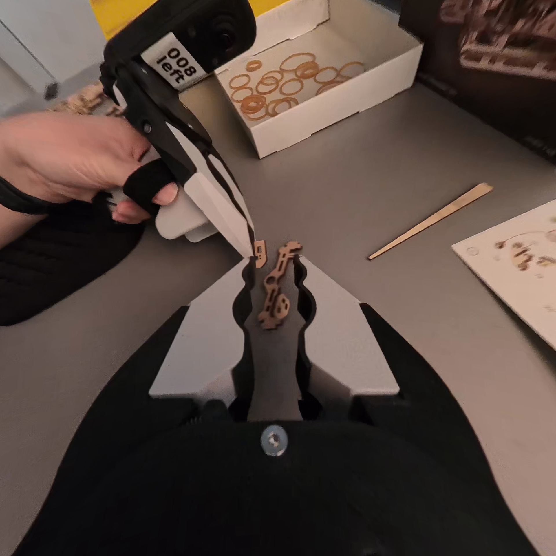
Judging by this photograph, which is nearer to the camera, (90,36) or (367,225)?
(367,225)

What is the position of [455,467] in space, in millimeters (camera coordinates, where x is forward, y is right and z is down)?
(49, 38, 40)

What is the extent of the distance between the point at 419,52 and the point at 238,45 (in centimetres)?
16.1

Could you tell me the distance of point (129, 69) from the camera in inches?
6.02

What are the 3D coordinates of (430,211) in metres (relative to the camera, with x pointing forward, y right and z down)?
(0.179, 0.117, -0.051)

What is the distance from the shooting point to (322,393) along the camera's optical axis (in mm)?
71

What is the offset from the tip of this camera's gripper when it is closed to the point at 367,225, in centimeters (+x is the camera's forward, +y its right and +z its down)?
(3.3, 7.3, -2.9)

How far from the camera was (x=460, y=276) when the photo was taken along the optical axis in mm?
157

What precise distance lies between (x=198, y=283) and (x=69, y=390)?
0.432 feet

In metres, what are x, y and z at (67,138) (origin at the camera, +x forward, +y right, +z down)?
(0.161, -0.145, -0.096)

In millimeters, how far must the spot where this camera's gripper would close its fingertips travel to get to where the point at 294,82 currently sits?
249

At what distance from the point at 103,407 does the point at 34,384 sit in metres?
0.22

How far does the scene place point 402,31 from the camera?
21.7cm

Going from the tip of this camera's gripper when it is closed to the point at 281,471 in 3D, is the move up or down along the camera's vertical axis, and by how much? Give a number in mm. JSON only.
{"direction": "down", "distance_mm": 51}

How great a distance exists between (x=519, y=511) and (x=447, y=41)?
0.32 m

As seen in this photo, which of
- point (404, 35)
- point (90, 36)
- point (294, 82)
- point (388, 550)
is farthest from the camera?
point (90, 36)

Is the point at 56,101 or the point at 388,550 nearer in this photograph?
the point at 388,550

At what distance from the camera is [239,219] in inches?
6.29

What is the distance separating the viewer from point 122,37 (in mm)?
163

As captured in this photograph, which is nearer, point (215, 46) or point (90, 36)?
point (215, 46)

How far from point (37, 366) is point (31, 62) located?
2.75 m

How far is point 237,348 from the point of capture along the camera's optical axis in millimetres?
76

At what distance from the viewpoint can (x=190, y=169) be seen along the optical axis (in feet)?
0.47

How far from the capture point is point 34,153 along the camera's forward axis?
0.16 m

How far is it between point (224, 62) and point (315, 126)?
0.308ft

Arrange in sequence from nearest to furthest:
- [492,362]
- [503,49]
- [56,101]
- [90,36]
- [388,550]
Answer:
[388,550]
[492,362]
[503,49]
[56,101]
[90,36]

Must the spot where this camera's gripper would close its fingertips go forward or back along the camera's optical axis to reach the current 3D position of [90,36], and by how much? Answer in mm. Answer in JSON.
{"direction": "forward", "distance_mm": 1595}
